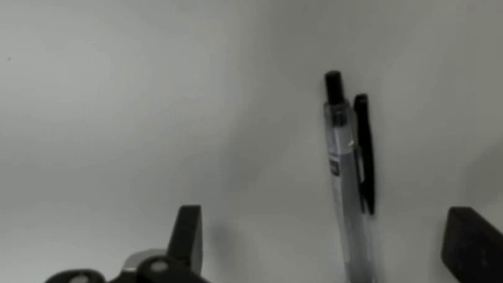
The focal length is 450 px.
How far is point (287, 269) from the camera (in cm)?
19.6
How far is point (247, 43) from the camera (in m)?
0.153
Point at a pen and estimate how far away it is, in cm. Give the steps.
Location: (346, 150)
Endpoints: (333, 196), (374, 192)
Apparent size = sqrt((374 - 333)**2 + (196 - 192)**2) = 41 px
Actual size ~ 1.5 cm
Depth = focal length * actual size / apparent size = 450 * 1.5 / 41 = 16.5 cm
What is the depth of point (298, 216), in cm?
18.3
